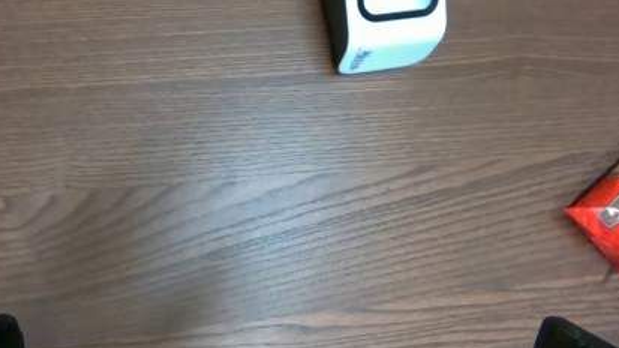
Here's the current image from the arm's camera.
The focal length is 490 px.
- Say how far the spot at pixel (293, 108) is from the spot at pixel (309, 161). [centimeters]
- approximately 5 centimeters
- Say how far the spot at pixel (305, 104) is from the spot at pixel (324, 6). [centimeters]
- approximately 10 centimeters
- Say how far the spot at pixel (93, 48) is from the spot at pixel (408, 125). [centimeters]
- approximately 29 centimeters
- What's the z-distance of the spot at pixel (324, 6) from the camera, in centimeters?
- approximately 46 centimeters
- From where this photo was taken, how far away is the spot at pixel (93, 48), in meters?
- approximately 0.40 meters
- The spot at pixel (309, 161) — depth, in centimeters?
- approximately 44 centimeters
